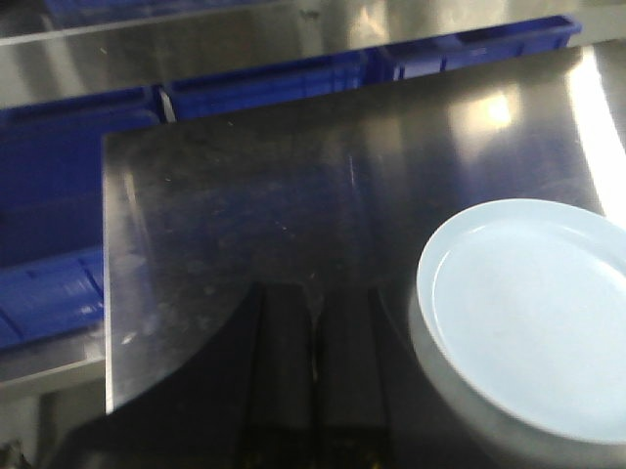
> Let me check the distance from pixel <591, 186> to pixel <355, 299>. (in cm)
39.0
> Please tell me whether pixel <355, 299> or pixel <510, 250> is farther from the camera.
pixel <510, 250>
> Quick check: how far is pixel <510, 250> from pixel <465, 166> in cm?
9.8
> Work out how far pixel <377, 155> is from the camera's viewpoint. (in cm)
44.5
> Does pixel <465, 166> appear deeper in the image than pixel <94, 368>? (Y/N)
N.
> How far into the scene is pixel <591, 186>, counting from the camera in cm?
41.4
> Estimate the real-world distance between pixel <94, 368> and pixel <134, 151>. (in cm)
49.9
> Give me the range from the camera to pixel <134, 151>. (in cm)
45.4
